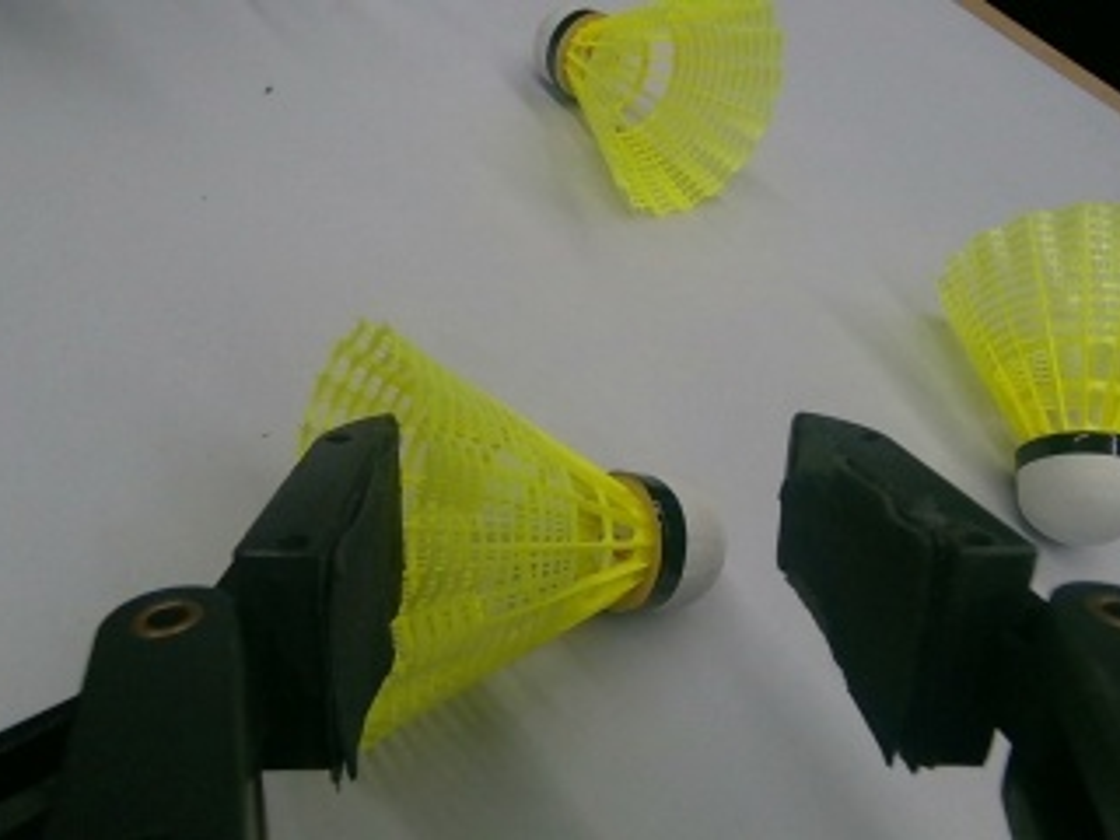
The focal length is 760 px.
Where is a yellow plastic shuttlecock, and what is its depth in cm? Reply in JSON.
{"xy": [1076, 285], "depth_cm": 19.0}
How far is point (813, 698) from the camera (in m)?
0.155
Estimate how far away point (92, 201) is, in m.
0.186
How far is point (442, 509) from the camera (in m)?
0.091
